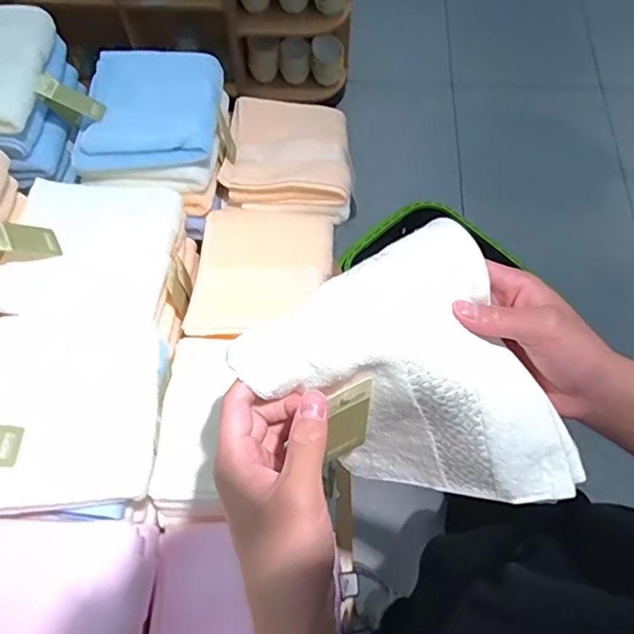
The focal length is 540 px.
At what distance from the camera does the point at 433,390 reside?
0.336 m

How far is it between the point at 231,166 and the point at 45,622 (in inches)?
21.39

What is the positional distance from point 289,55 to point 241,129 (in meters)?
1.365

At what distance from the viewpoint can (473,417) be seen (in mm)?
342

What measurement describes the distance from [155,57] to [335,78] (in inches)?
57.34

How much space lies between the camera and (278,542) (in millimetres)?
281

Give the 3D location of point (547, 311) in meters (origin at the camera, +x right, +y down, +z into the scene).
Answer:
(0.149, -0.004, 0.348)

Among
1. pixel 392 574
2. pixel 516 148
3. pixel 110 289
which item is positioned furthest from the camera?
pixel 516 148

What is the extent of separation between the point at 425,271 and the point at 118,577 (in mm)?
370

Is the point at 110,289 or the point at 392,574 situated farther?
the point at 392,574

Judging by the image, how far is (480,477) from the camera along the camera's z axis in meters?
0.373

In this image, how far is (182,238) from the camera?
0.698m

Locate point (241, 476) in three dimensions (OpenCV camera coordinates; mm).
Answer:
(-42, 88, 296)

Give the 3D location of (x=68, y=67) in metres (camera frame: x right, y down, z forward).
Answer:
(-0.337, -0.339, 0.727)

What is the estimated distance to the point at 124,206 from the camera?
667mm

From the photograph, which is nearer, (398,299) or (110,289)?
(398,299)

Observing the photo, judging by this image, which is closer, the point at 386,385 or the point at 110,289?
the point at 386,385

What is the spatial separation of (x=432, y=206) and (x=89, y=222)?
3.179ft

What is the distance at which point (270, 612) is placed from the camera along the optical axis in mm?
278

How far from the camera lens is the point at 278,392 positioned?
0.336 metres

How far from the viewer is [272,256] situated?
2.243 ft

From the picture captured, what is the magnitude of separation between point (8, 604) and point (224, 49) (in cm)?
192.9

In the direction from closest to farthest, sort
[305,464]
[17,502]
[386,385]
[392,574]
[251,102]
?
[305,464] → [386,385] → [17,502] → [251,102] → [392,574]
